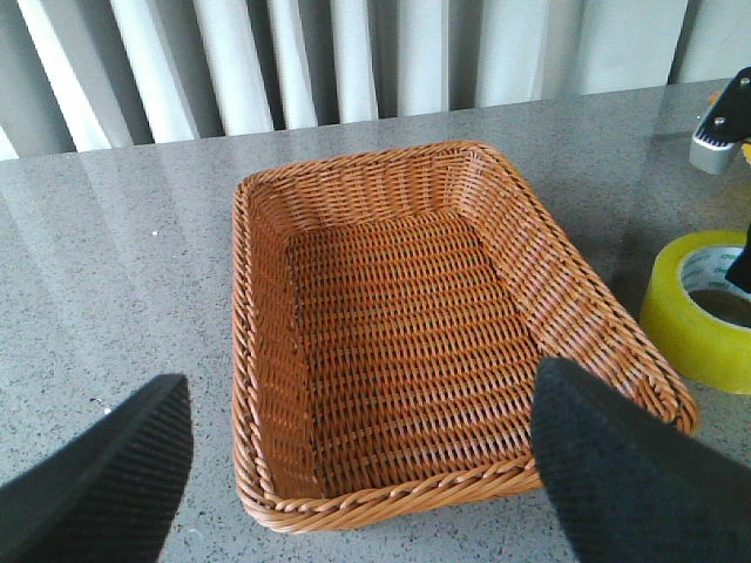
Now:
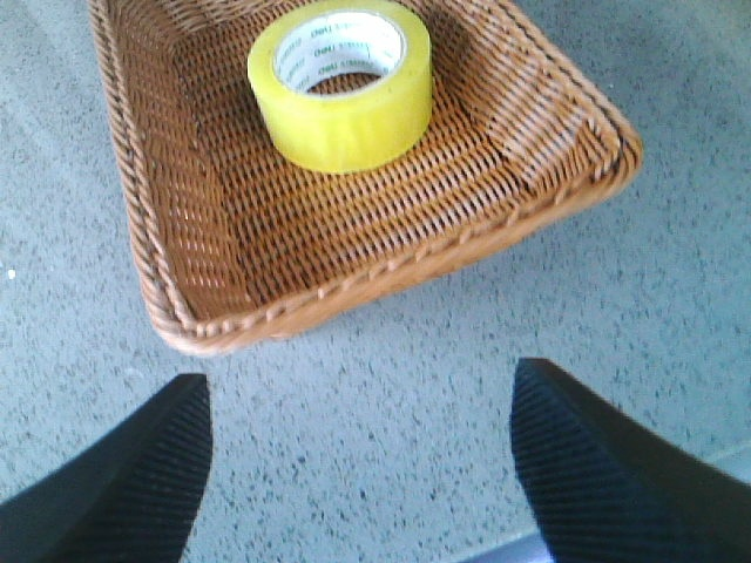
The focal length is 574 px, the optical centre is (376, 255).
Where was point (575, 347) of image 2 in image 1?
out of view
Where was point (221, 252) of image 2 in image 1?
[298, 429]
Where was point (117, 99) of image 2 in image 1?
[244, 278]
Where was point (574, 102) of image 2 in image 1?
[636, 357]
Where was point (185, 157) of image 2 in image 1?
[284, 335]
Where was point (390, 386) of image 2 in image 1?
out of view
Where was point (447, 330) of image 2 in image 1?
[499, 556]
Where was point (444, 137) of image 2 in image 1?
[511, 361]
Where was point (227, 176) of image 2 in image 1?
[313, 358]
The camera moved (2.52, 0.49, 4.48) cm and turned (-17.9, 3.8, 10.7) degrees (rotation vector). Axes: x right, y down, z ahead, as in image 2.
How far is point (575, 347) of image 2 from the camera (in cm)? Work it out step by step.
In image 1: out of view, so can't triangulate
Depth: about 29.2 cm
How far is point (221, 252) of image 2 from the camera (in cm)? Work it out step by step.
In image 1: (298, 429)
Lens distortion: small
Without the rotation = (298, 429) rotated by (17.9, -3.8, -10.7) degrees = (280, 261)
Shift in x = 280 - 221 = 59 px
Pixels from centre = 280 - 376 = -96 px
Depth = (focal length * move right - pixels from centre * move ahead) / shift = (574 * 2.52 - (-96) * 4.48) / 59 = (1446.48 - (-430.08)) / 59 = 1876.56 / 59 = 31.8 cm
